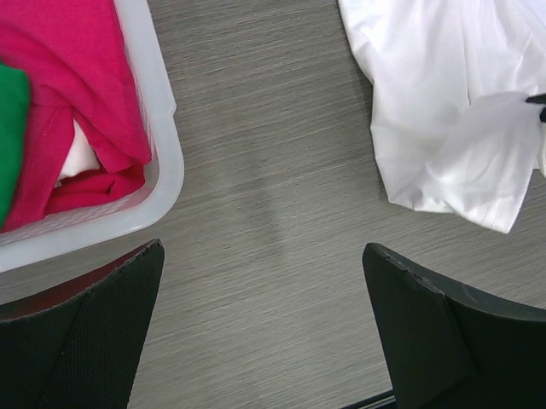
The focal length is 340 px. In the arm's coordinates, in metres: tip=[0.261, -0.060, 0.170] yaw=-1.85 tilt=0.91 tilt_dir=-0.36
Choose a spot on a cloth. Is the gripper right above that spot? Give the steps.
Cloth: pixel (77, 67)
Going straight down, the gripper lands at: (251, 232)
Error right in the image ≈ -0.112 m
Error up in the image ≈ 0.106 m
Image right, in the arm's axes = (cos(yaw), sin(yaw)) = (cos(-1.85), sin(-1.85)) = (-0.276, -0.961)
Image up, in the arm's axes = (-sin(yaw), cos(yaw)) = (0.961, -0.276)
Move = error right · image right + error up · image up = -0.112 · (-0.276, -0.961) + 0.106 · (0.961, -0.276) = (0.133, 0.078) m
Goal = tip + move = (0.261, -0.060) + (0.133, 0.078) = (0.394, 0.018) m
Distance to move = √(0.133² + 0.078²) = 0.154 m
Lined up (within 0.02 m)? 0.154 ≥ 0.02, so no
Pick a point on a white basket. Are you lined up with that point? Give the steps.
White basket: pixel (66, 232)
Going straight down, the gripper lands at: (251, 232)
Error right in the image ≈ -0.109 m
Error up in the image ≈ 0.005 m
Image right, in the arm's axes = (cos(yaw), sin(yaw)) = (cos(-1.85), sin(-1.85)) = (-0.276, -0.961)
Image up, in the arm's axes = (-sin(yaw), cos(yaw)) = (0.961, -0.276)
Move = error right · image right + error up · image up = -0.109 · (-0.276, -0.961) + 0.005 · (0.961, -0.276) = (0.035, 0.103) m
Goal = tip + move = (0.261, -0.060) + (0.035, 0.103) = (0.296, 0.043) m
Distance to move = √(0.035² + 0.103²) = 0.109 m
Lined up (within 0.02 m)? 0.109 ≥ 0.02, so no
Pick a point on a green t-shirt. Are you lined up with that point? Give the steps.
Green t-shirt: pixel (14, 81)
Going straight down, the gripper lands at: (251, 232)
Error right in the image ≈ -0.138 m
Error up in the image ≈ 0.090 m
Image right, in the arm's axes = (cos(yaw), sin(yaw)) = (cos(-1.85), sin(-1.85)) = (-0.276, -0.961)
Image up, in the arm's axes = (-sin(yaw), cos(yaw)) = (0.961, -0.276)
Move = error right · image right + error up · image up = -0.138 · (-0.276, -0.961) + 0.090 · (0.961, -0.276) = (0.125, 0.108) m
Goal = tip + move = (0.261, -0.060) + (0.125, 0.108) = (0.386, 0.048) m
Distance to move = √(0.125² + 0.108²) = 0.165 m
Lined up (within 0.02 m)? 0.165 ≥ 0.02, so no
